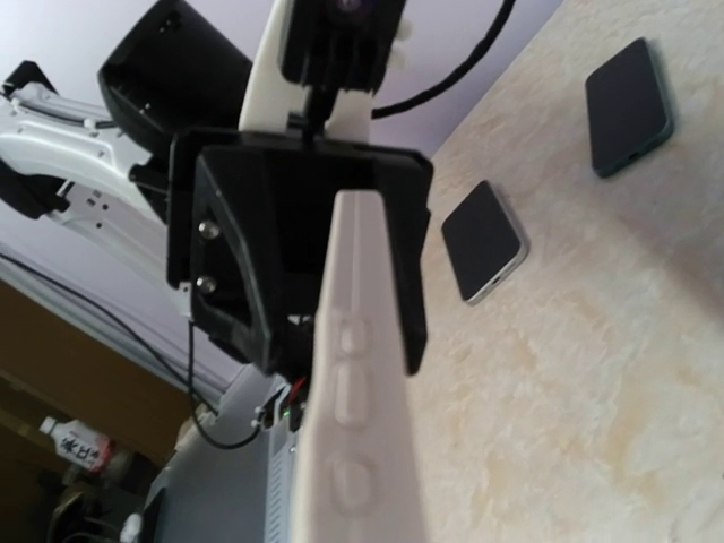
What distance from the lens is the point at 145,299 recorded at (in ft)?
2.828

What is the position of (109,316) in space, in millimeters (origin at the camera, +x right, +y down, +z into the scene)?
(-384, 69, 854)

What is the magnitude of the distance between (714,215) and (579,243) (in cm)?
10.8

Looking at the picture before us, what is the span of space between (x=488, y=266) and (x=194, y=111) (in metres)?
0.292

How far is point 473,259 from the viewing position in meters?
0.499

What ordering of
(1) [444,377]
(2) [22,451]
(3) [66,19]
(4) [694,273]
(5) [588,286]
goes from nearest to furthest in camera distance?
(4) [694,273] → (5) [588,286] → (1) [444,377] → (3) [66,19] → (2) [22,451]

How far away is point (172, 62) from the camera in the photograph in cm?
24.5

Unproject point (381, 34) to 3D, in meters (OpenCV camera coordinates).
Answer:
(0.008, -0.076, 0.178)

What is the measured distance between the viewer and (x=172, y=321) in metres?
0.882

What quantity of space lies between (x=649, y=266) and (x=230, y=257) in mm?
257

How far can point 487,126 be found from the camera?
670 millimetres

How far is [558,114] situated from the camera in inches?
21.15

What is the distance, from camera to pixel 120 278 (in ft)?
2.767

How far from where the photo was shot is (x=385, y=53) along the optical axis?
0.600 ft

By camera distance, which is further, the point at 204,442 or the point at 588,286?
the point at 204,442

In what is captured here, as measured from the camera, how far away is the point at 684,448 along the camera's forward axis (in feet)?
0.789

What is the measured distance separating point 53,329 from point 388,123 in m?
1.355

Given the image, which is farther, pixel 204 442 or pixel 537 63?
pixel 204 442

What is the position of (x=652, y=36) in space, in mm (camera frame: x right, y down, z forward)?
(267, -212, 465)

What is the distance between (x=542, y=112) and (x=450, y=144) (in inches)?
7.42

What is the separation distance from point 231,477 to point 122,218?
0.358m

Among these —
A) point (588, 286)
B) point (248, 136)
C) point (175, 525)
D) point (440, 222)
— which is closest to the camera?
point (248, 136)

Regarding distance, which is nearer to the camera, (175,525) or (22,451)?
(175,525)
